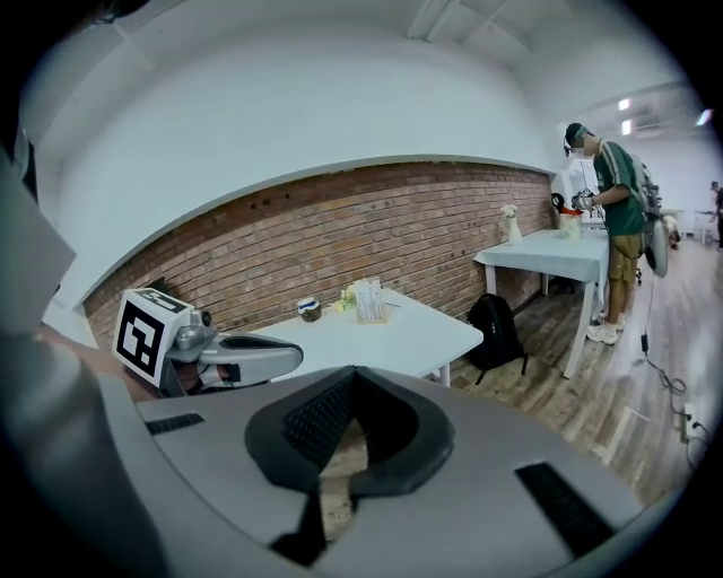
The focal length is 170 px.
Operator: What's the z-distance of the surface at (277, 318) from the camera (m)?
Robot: About 0.900m.
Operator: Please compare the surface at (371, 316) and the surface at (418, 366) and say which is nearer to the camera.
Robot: The surface at (418, 366).
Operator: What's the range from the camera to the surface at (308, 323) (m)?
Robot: About 0.687m.
